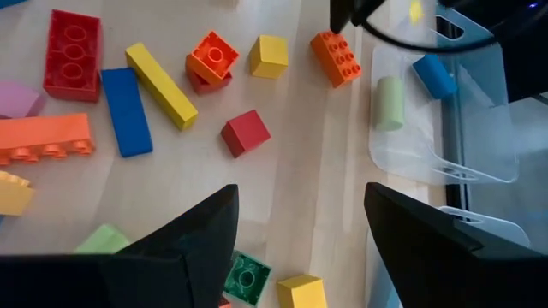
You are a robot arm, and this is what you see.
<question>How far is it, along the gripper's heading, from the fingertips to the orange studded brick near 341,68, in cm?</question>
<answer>23.9 centimetres</answer>
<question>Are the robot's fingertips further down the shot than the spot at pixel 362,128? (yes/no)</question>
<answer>yes</answer>
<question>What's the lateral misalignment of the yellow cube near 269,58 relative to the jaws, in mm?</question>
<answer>left: 17 millimetres</answer>
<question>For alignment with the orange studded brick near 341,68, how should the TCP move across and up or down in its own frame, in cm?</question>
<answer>right: 6.5 centimetres; up: 3.7 centimetres</answer>
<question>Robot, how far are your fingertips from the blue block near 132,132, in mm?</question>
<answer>171 millimetres</answer>
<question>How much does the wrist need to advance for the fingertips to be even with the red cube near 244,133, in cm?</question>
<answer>13.6 centimetres</answer>
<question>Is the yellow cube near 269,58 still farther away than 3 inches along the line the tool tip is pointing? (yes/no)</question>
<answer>yes</answer>
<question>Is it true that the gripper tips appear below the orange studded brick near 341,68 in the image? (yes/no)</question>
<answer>yes</answer>
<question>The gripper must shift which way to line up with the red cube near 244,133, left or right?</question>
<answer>left</answer>
